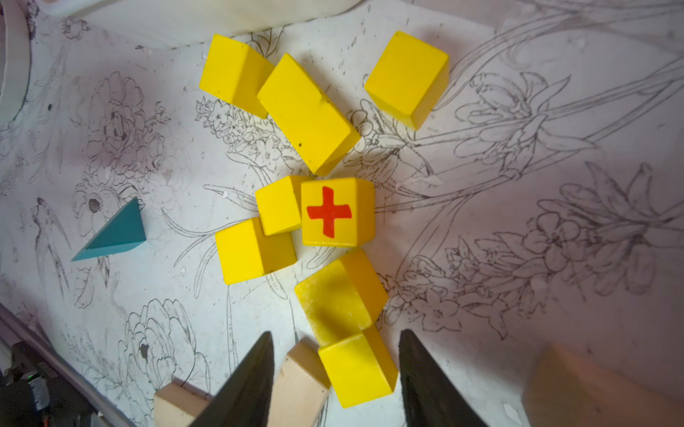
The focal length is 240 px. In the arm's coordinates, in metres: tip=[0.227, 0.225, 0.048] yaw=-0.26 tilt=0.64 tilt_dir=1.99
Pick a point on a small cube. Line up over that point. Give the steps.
Small cube: at (357, 369)
Spot straight below the gripper: (348, 333)
Error right in the picture ≈ -0.002 m
Error up in the picture ≈ -0.024 m
Picture right, in the arm's axes = (cos(yaw), sin(yaw)) = (cos(-0.26), sin(-0.26)) = (0.966, -0.257)
Picture up, in the arm's axes = (-sin(yaw), cos(yaw)) = (0.257, 0.966)
Move = error right × picture right + error up × picture up = -0.002 × (0.966, -0.257) + (-0.024) × (0.257, 0.966) = (-0.008, -0.023) m
Goal = tip + move = (0.227, 0.225) + (-0.008, -0.023) = (0.219, 0.202) m
Length of the move = √((-0.008)² + (-0.023)²) = 0.024 m
Lined up before moving (within 0.02 m)? 0.024 ≥ 0.02, so no
